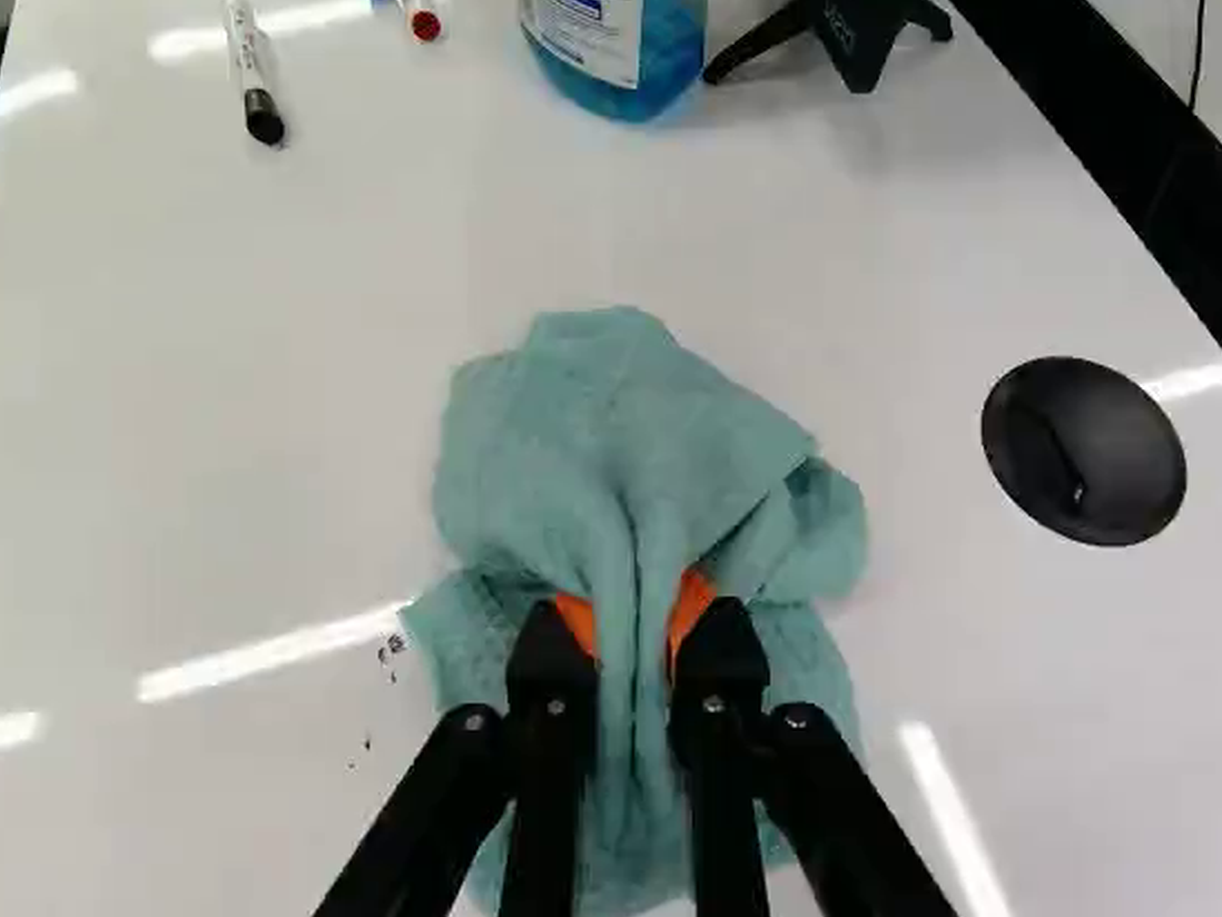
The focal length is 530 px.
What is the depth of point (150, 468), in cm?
23.5
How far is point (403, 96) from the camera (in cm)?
30.6
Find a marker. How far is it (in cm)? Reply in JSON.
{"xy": [261, 114], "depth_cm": 28.3}
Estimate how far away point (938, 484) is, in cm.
23.1
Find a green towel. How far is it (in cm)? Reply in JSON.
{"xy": [606, 466], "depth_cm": 16.4}
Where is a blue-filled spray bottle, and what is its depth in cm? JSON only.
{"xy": [613, 5], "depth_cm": 24.3}
